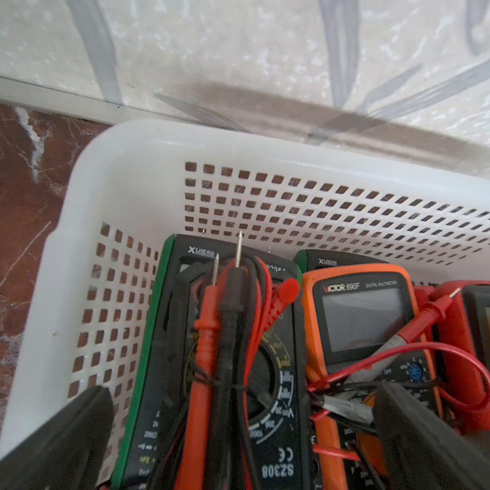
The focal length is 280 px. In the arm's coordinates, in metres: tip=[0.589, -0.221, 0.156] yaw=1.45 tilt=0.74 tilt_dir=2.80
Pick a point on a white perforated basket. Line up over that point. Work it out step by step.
White perforated basket: pixel (161, 179)
Going straight down, the gripper lands at: (240, 396)
Error right in the image ~ -0.038 m
Error up in the image ~ 0.101 m
Image right, in the arm's axes = (cos(yaw), sin(yaw)) = (cos(1.45), sin(1.45)) = (0.121, 0.993)
Image up, in the arm's axes = (-sin(yaw), cos(yaw)) = (-0.993, 0.121)
Move = error right * image right + error up * image up = -0.038 * (0.121, 0.993) + 0.101 * (-0.993, 0.121) = (-0.105, -0.026) m
Goal = tip + move = (0.589, -0.221) + (-0.105, -0.026) = (0.484, -0.247) m
Length of the move = sqrt((-0.105)**2 + (-0.026)**2) = 0.108 m
Lined up before moving (within 0.02 m)? 0.108 >= 0.02, so no
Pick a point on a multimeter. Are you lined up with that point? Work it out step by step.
Multimeter: pixel (357, 300)
Going straight down, the gripper lands at: (240, 396)
Error right in the image ~ 0.088 m
Error up in the image ~ 0.036 m
Image right, in the arm's axes = (cos(yaw), sin(yaw)) = (cos(1.45), sin(1.45)) = (0.121, 0.993)
Image up, in the arm's axes = (-sin(yaw), cos(yaw)) = (-0.993, 0.121)
Move = error right * image right + error up * image up = 0.088 * (0.121, 0.993) + 0.036 * (-0.993, 0.121) = (-0.025, 0.092) m
Goal = tip + move = (0.589, -0.221) + (-0.025, 0.092) = (0.564, -0.129) m
Length of the move = sqrt((-0.025)**2 + 0.092**2) = 0.095 m
Lined up (within 0.02 m)? 0.095 >= 0.02, so no
